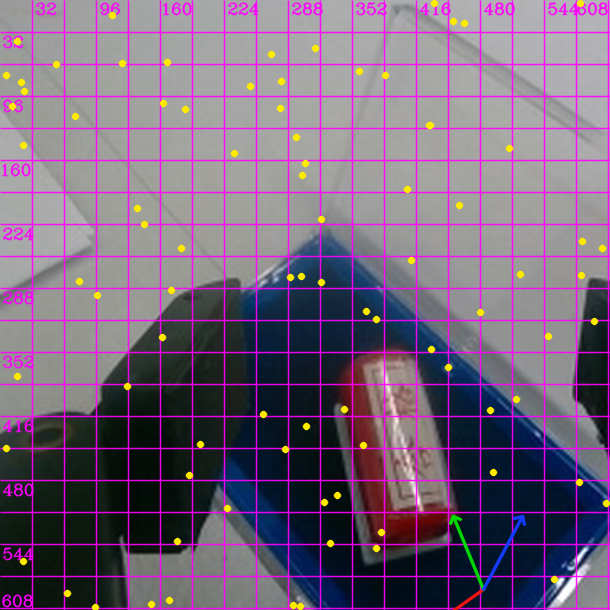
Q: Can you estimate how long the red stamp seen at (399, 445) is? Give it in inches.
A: 2.1 in
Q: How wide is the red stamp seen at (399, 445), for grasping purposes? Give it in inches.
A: 1.0 in
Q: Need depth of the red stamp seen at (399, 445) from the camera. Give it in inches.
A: 6.0 in
